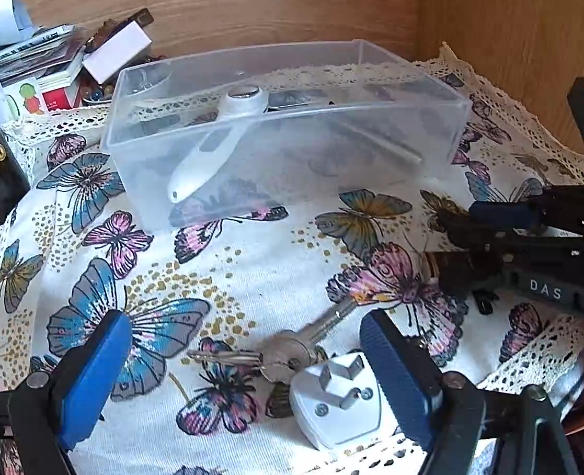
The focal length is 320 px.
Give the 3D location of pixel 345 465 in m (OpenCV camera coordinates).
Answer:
(0.028, 0.102, 0.117)

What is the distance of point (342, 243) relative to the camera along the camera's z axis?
0.670 feet

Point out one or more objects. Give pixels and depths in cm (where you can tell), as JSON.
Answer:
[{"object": "white plug adapter", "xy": [338, 399], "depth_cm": 11.6}, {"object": "clear plastic bin", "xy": [288, 140]}]

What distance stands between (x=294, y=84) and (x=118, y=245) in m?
0.285

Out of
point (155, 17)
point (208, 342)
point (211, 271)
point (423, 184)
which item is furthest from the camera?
point (155, 17)

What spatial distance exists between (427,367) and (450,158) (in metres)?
0.228

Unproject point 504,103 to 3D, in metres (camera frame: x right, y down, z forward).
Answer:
(0.301, -0.176, 0.343)

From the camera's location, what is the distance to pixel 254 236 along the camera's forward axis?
0.206 m

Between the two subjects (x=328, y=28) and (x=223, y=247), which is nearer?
(x=223, y=247)

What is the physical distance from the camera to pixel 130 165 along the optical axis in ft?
0.511

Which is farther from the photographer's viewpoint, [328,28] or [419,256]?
[328,28]

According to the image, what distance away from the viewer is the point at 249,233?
0.207 metres

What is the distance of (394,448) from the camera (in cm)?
12.2

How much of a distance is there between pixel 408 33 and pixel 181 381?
58.0cm

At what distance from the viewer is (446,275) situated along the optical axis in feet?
0.593

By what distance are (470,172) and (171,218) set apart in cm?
26.5

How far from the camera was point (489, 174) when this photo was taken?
0.273 metres

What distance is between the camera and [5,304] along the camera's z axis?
0.488 feet
